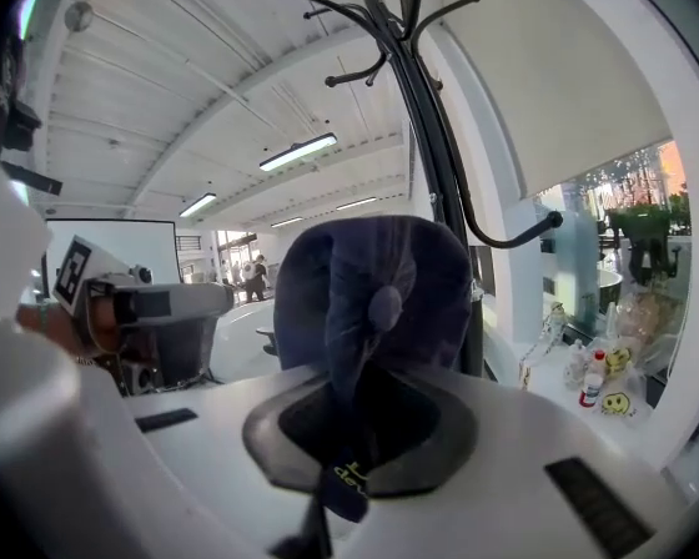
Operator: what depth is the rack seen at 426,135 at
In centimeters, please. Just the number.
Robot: 20
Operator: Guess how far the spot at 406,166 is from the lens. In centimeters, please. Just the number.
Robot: 331
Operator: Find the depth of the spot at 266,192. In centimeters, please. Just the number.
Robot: 361
